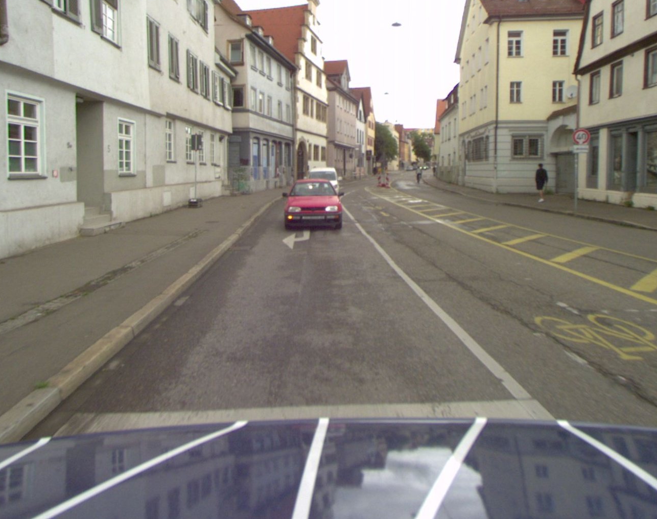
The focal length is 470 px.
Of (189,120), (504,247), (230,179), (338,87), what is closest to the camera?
(504,247)

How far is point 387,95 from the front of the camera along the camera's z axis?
38.1 meters

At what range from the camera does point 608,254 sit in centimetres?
1031

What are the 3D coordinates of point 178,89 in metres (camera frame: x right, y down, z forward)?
(-5.79, -6.48, 16.95)

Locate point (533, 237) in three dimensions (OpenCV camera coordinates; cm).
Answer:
(553, -65, 1272)

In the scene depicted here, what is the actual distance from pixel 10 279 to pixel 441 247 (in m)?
8.63

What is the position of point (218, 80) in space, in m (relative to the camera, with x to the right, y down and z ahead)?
(-5.80, -9.36, 23.22)

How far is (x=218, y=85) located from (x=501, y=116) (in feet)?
56.2

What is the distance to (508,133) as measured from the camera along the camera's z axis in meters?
28.2

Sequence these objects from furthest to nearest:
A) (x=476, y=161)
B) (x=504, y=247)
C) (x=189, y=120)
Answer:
1. (x=476, y=161)
2. (x=189, y=120)
3. (x=504, y=247)

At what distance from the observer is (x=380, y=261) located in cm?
975

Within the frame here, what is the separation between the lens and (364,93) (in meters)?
72.3

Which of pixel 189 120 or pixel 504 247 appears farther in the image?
pixel 189 120

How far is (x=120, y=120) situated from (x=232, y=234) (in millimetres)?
4723

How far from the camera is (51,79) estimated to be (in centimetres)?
925

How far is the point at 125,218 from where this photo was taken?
1321 centimetres

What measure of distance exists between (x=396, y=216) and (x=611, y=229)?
726 cm

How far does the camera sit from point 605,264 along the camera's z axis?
29.5 feet

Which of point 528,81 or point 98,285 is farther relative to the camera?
point 528,81

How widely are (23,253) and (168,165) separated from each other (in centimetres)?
845

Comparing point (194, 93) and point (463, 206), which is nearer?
point (194, 93)

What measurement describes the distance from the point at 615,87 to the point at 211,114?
18.7 m

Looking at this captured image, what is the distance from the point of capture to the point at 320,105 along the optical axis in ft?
141
